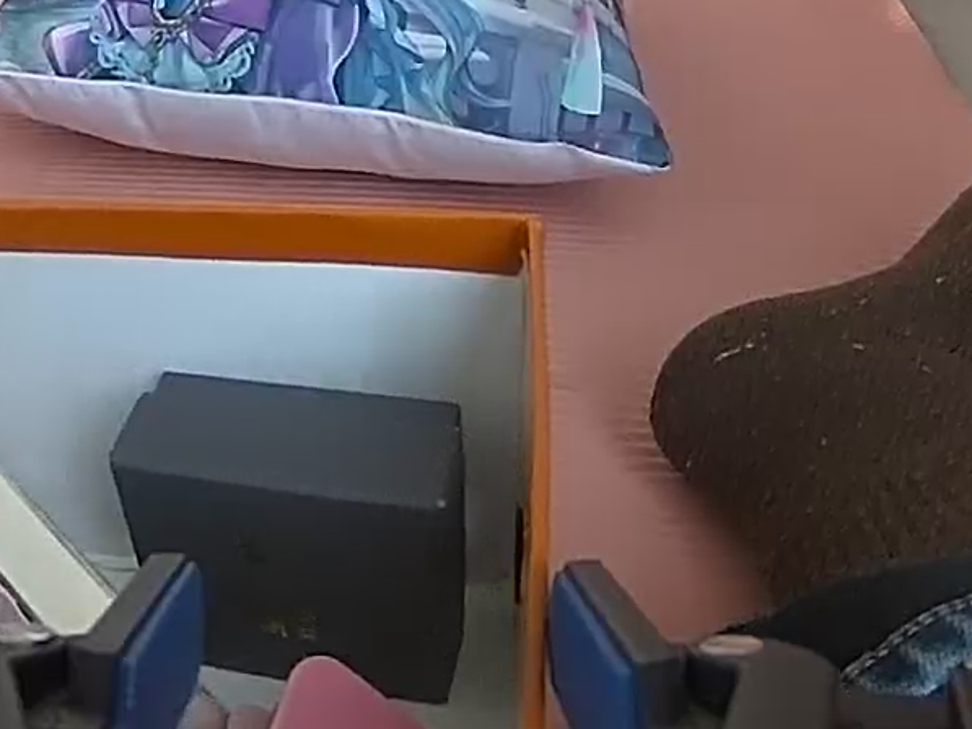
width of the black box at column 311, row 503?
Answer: 7.5 cm
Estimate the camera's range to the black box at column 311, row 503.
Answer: 25.3 cm
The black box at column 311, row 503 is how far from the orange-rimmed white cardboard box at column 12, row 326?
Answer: 9.0 cm
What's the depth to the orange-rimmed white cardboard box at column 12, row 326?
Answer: 28.7 cm
